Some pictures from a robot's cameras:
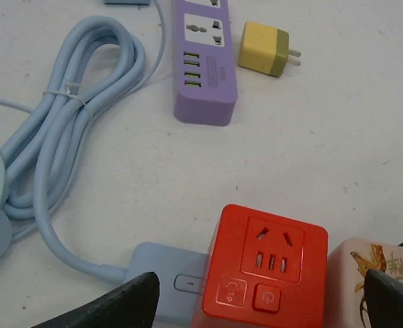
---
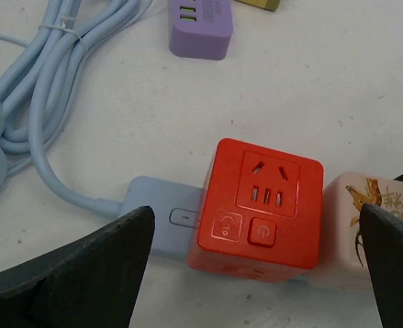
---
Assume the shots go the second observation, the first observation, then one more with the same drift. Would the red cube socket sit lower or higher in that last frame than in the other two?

lower

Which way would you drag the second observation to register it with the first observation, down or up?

down

